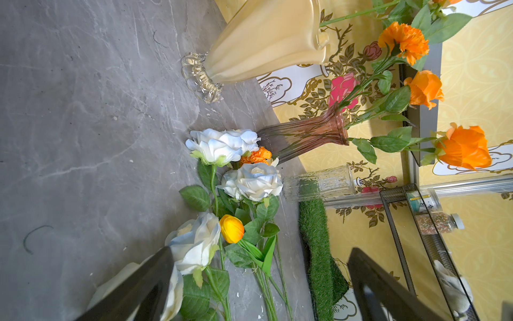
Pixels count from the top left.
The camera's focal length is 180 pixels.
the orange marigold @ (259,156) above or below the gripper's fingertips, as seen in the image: Above.
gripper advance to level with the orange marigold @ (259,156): 272 millimetres.
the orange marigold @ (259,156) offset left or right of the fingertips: Right 3 millimetres.
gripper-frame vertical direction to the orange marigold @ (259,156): Down.
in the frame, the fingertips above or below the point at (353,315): Above.
